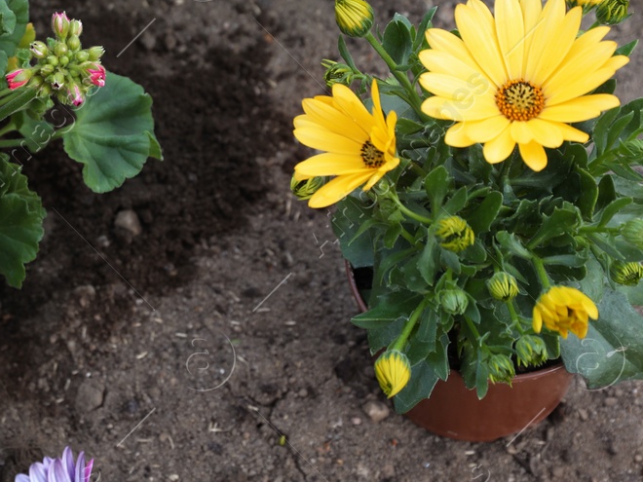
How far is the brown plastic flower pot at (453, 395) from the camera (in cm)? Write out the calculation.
Opposite edges: (345, 269), (573, 379)
Actual size ≈ 11.2 cm
Size in the image = √((573 − 345)² + (379 − 269)²) = 253 px
Focal length ≈ 2340 px
Depth = focal length × actual size / size in the image = 2340 × 11.2 / 253 = 103.6 cm
